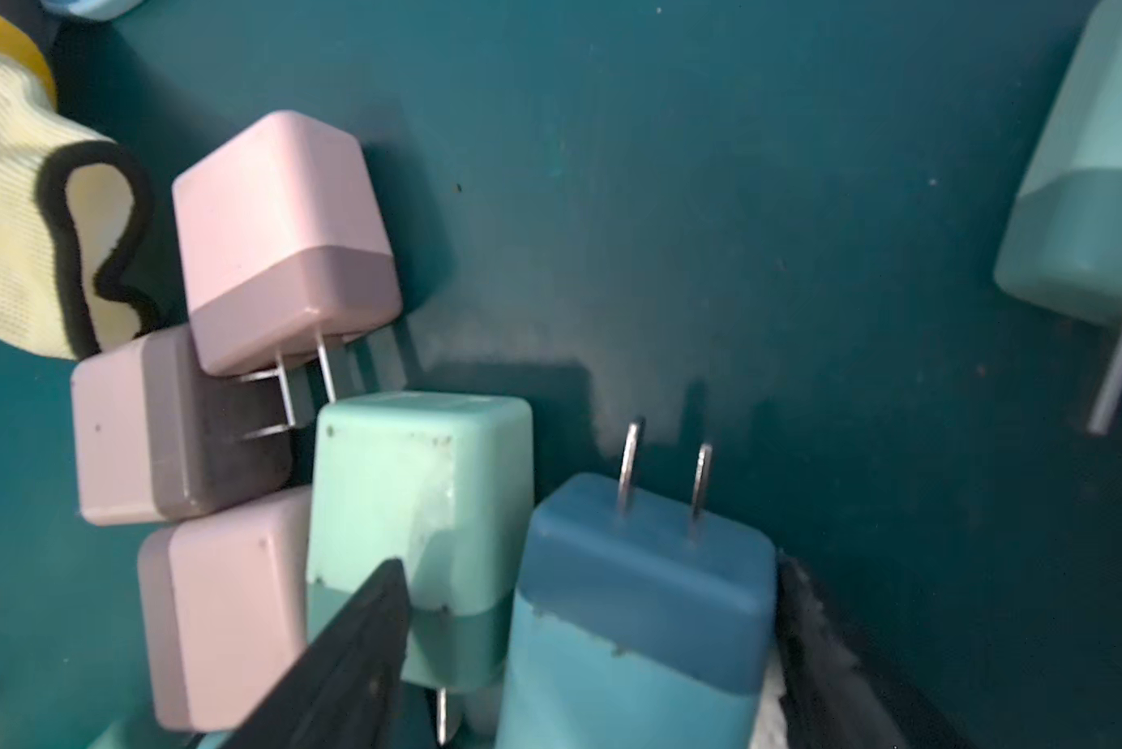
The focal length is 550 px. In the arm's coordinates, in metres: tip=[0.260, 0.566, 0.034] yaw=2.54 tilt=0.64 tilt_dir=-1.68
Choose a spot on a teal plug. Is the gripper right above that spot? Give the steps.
Teal plug: pixel (635, 639)
Going straight down, the gripper lands at: (607, 609)
Offset right in the picture: about 0.008 m
Offset up in the picture: about 0.001 m
Picture right, in the arm's axes = (cos(yaw), sin(yaw)) = (cos(2.54), sin(2.54)) = (-0.824, 0.566)
Picture up, in the arm's axes = (-sin(yaw), cos(yaw)) = (-0.566, -0.824)
Move = offset right * picture right + offset up * picture up = 0.008 * (-0.824, 0.566) + 0.001 * (-0.566, -0.824) = (-0.007, 0.004) m
Goal = tip + move = (0.260, 0.566) + (-0.007, 0.004) = (0.253, 0.570) m
Distance to move = sqrt((-0.007)^2 + 0.004^2) = 0.008 m
Lined up (within 0.02 m)? 0.008 < 0.02, so yes
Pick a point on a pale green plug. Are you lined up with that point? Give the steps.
Pale green plug: pixel (419, 496)
Going straight down, the gripper lands at: (607, 609)
Offset right in the picture: about -0.033 m
Offset up in the picture: about 0.016 m
Picture right, in the arm's axes = (cos(yaw), sin(yaw)) = (cos(2.54), sin(2.54)) = (-0.824, 0.566)
Picture up, in the arm's axes = (-sin(yaw), cos(yaw)) = (-0.566, -0.824)
Move = offset right * picture right + offset up * picture up = -0.033 * (-0.824, 0.566) + 0.016 * (-0.566, -0.824) = (0.018, -0.032) m
Goal = tip + move = (0.260, 0.566) + (0.018, -0.032) = (0.278, 0.534) m
Distance to move = sqrt(0.018^2 + (-0.032)^2) = 0.037 m
Lined up (within 0.02 m)? 0.037 >= 0.02, so no
